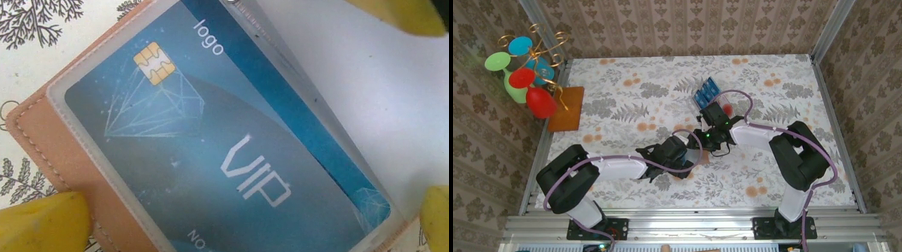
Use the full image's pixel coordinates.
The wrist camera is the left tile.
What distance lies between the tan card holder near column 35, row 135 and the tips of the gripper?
2.7in
